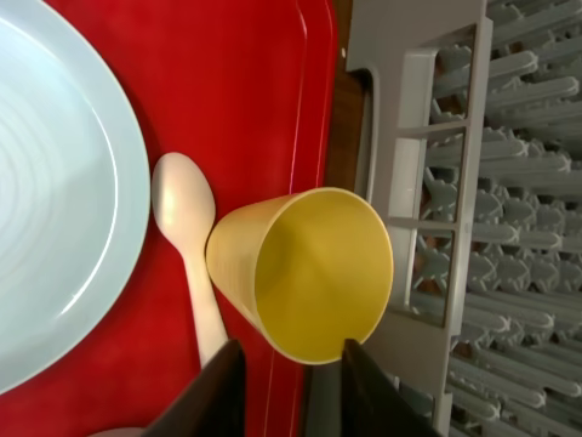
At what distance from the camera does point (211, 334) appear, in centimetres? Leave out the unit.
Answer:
22.5
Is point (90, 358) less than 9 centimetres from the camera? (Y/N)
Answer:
N
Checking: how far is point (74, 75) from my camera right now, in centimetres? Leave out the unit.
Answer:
18.1
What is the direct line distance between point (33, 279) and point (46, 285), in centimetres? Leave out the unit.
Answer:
0.6
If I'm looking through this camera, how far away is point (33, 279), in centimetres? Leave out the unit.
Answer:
18.3
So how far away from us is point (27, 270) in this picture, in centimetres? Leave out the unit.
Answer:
18.2
